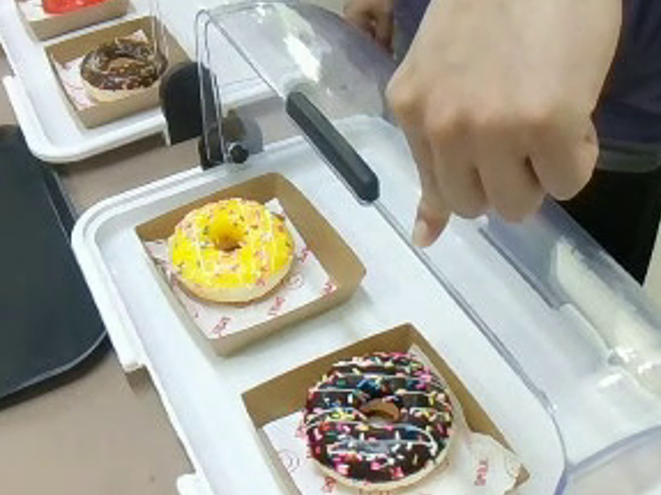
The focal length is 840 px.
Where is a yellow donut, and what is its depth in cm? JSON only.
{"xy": [229, 247], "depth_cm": 64.7}
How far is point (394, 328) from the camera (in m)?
0.547
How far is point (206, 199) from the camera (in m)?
0.674
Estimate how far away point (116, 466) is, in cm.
54.6
